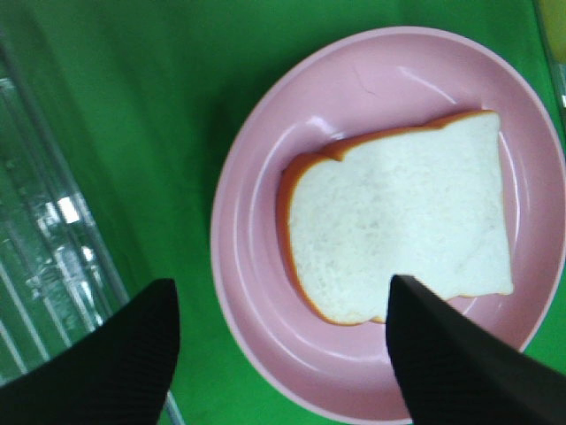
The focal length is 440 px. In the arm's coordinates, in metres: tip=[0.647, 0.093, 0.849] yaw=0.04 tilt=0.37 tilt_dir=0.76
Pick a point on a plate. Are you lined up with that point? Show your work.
Plate: pixel (382, 79)
Spot straight below the gripper: (223, 237)
Offset right in the picture ≈ 0.088 m
Offset up in the picture ≈ 0.080 m
Picture right, in the arm's axes = (cos(yaw), sin(yaw)) = (cos(0.04), sin(0.04)) = (0.999, 0.040)
Picture up, in the arm's axes = (-sin(yaw), cos(yaw)) = (-0.040, 0.999)
Move = offset right × picture right + offset up × picture up = 0.088 × (0.999, 0.040) + 0.080 × (-0.040, 0.999) = (0.085, 0.083) m
New position = tip + move = (0.647, 0.093) + (0.085, 0.083) = (0.732, 0.176) m
Length of the move = √(0.085² + 0.083²) = 0.119 m
Lined up (within 0.02 m)? 0.119 ≥ 0.02, so no
